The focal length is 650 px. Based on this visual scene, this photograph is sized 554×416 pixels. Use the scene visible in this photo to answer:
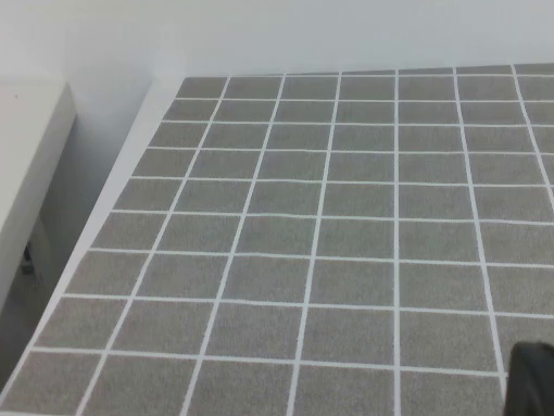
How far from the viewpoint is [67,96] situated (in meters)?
0.605

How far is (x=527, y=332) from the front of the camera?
33.5 centimetres

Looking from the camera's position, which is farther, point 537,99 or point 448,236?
point 537,99

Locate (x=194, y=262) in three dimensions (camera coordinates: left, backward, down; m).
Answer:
(0.049, -0.396, 0.033)

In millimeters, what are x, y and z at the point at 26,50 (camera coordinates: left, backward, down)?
(217, -585, -137)

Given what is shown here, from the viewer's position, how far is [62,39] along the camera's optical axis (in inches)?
22.72

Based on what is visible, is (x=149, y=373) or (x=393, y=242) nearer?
(x=149, y=373)

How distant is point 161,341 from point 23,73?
357 mm

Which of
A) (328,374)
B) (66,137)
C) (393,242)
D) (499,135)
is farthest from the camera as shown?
(66,137)

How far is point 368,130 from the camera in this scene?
0.502 metres

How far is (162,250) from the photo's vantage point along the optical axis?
0.407m

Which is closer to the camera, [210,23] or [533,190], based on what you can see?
[533,190]

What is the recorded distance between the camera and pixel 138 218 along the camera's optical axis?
0.433m

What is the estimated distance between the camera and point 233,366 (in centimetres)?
33.1

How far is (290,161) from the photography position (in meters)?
0.477

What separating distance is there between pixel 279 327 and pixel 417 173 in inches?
6.59

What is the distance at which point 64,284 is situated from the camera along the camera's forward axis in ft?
1.274

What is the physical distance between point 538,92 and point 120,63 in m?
0.356

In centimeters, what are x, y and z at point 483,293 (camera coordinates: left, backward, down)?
(-11.4, -35.9, 4.8)

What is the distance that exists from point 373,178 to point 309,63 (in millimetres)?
166

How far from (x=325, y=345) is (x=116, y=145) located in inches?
14.84

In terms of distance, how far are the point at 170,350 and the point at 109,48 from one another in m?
0.330

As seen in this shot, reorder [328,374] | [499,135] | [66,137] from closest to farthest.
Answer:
[328,374]
[499,135]
[66,137]
